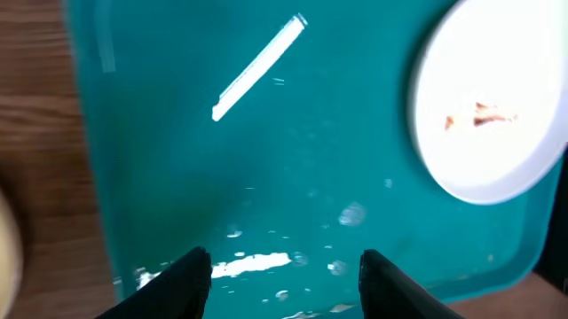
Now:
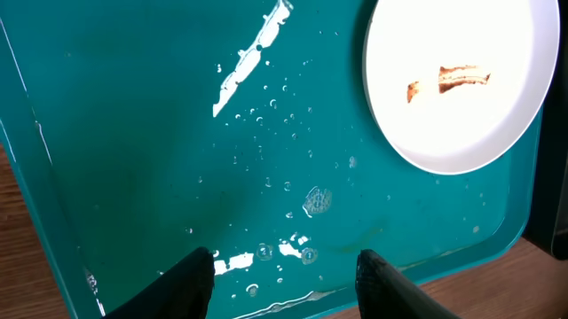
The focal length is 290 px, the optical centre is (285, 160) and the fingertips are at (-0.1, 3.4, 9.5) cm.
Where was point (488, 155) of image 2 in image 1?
[510, 189]
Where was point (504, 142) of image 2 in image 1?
[525, 179]
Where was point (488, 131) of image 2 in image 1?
[511, 167]
